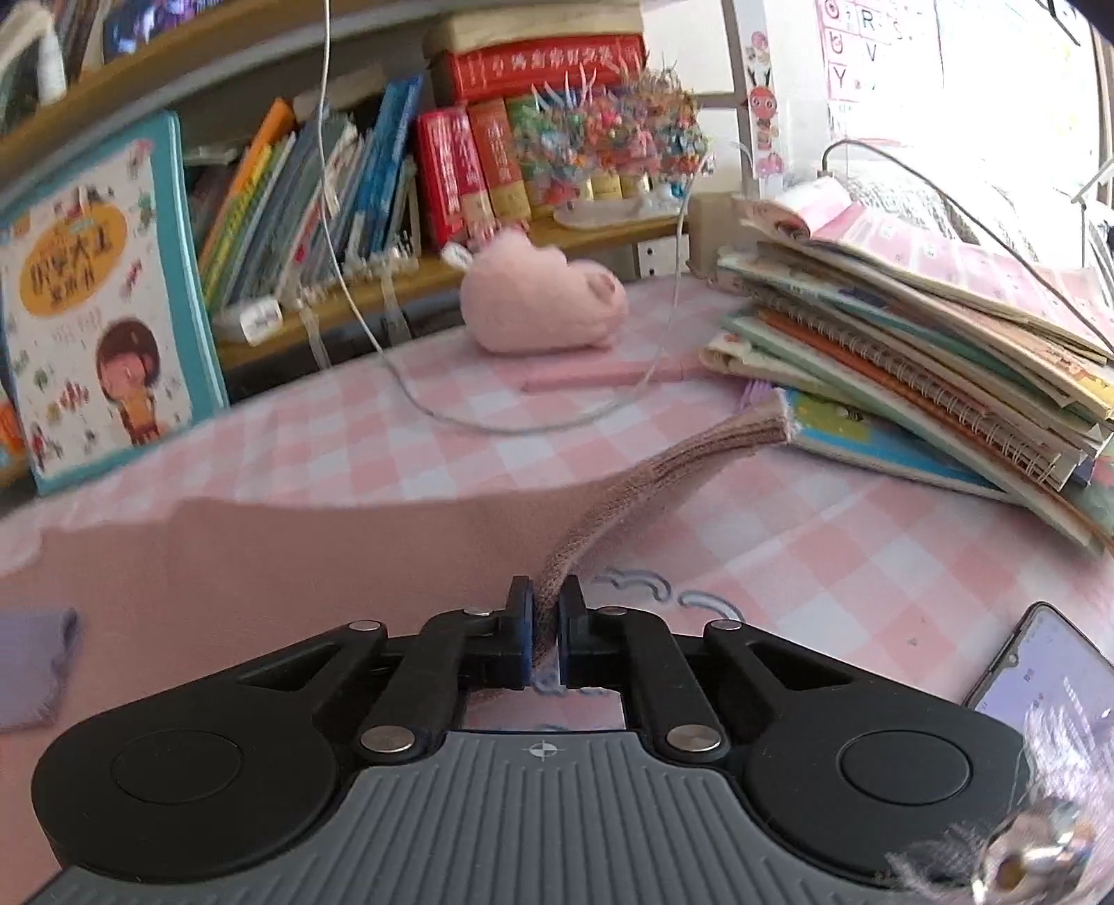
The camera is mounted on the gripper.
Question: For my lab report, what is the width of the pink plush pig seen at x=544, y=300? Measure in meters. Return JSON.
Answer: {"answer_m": 0.105}

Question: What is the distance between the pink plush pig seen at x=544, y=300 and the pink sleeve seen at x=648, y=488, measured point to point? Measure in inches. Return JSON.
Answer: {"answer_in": 9.0}

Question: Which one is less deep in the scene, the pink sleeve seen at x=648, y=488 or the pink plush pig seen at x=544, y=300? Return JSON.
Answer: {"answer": "pink sleeve"}

